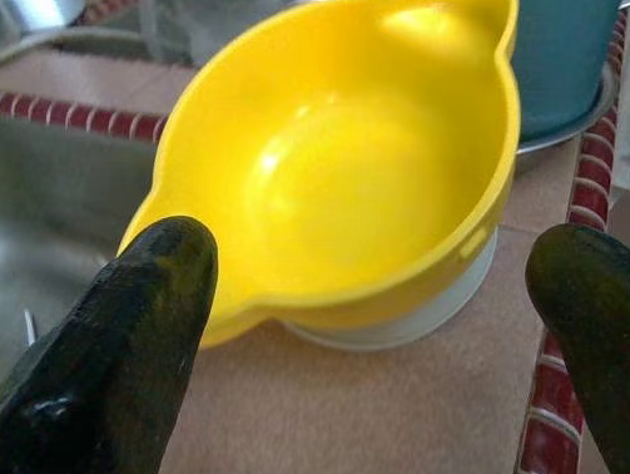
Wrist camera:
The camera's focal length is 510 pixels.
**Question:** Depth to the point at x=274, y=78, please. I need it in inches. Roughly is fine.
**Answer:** ~7 in.

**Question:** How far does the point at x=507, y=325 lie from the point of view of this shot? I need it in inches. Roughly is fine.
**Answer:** ~7 in.

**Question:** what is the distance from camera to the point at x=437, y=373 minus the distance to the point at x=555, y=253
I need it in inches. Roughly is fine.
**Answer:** ~3 in.

